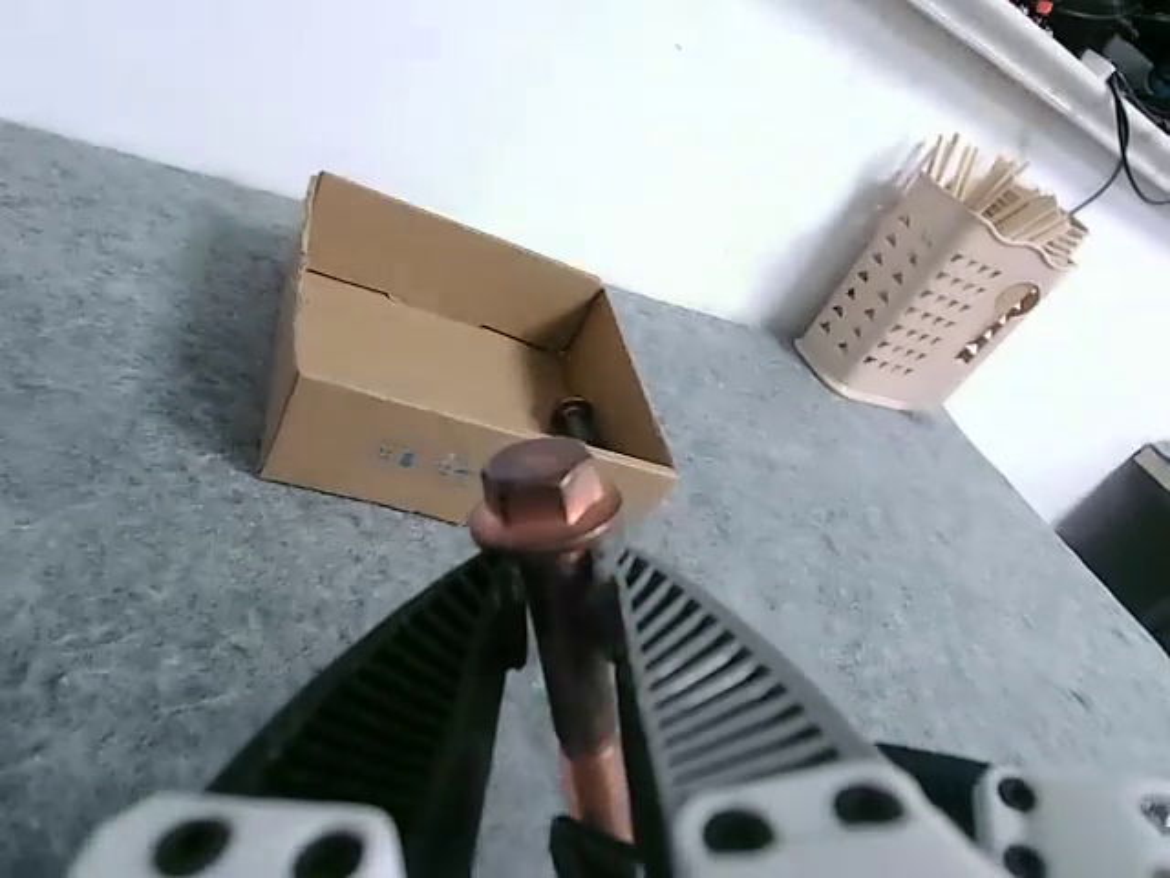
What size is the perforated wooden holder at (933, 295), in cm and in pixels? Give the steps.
Actual size ≈ 15.6 cm
Opposite edges: (866, 401), (990, 224)
Size in pixels = √((990 − 866)² + (401 − 224)²) = 216 px
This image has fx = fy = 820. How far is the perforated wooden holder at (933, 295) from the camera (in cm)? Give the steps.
Distance = focal length × actual size / size in pixels = 820 × 15.6 / 216 = 59.2 cm
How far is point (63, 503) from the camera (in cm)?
25.1
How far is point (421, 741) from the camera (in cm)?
9.1
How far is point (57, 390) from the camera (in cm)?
28.3
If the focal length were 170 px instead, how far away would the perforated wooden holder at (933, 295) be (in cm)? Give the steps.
Distance = focal length × actual size / size in pixels = 170 × 15.6 / 216 = 12.3 cm
